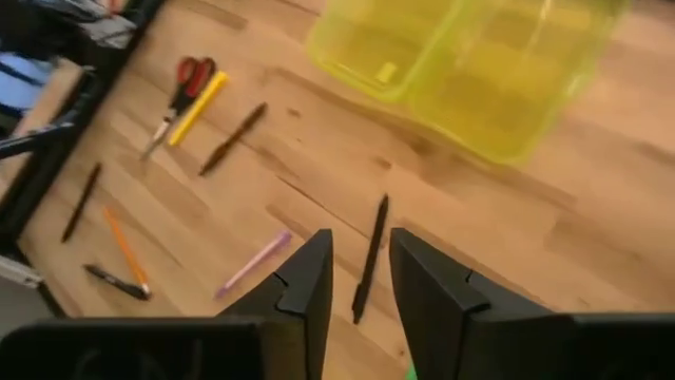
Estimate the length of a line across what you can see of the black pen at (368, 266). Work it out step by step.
Real span ≈ 14.4 cm
Edges: (354, 322), (388, 195)
Span in the image = √((388 - 354)² + (322 - 195)²) = 131 px
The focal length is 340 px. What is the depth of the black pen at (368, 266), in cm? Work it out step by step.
Depth = focal length · real span / span in the image = 340 · 14.4 / 131 = 37.4 cm
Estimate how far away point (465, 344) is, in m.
0.061
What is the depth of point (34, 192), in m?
0.603
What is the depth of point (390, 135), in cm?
40.4
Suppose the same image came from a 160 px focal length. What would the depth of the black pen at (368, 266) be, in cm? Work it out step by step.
Depth = focal length · real span / span in the image = 160 · 14.4 / 131 = 17.6 cm
